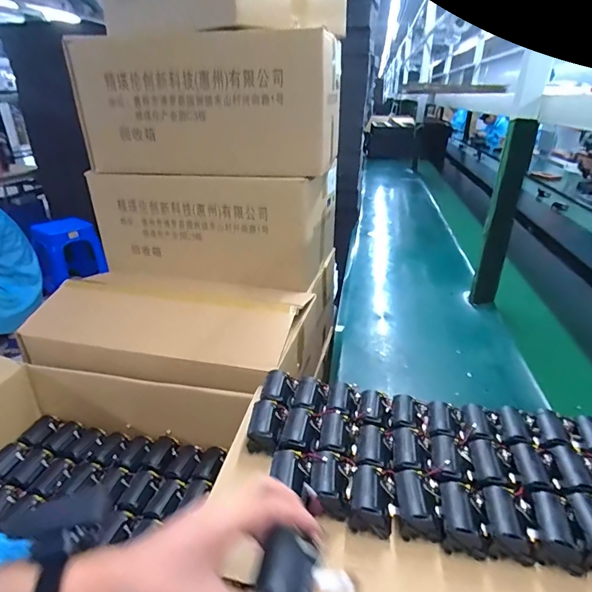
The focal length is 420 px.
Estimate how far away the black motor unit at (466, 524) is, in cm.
47.3
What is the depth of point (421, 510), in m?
0.47
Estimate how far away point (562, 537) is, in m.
0.43
